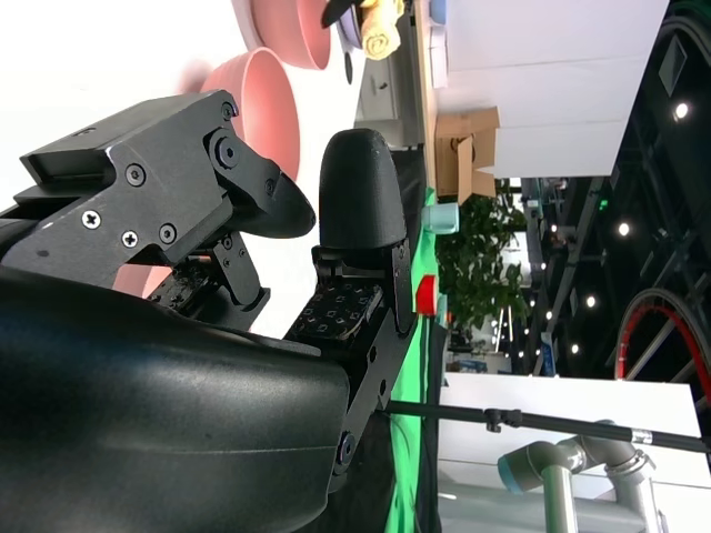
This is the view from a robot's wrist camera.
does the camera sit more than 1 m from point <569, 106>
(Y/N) Y
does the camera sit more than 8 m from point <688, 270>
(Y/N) N
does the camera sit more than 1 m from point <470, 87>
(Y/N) Y
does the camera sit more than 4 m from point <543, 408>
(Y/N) N
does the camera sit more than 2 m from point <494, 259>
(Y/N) Y
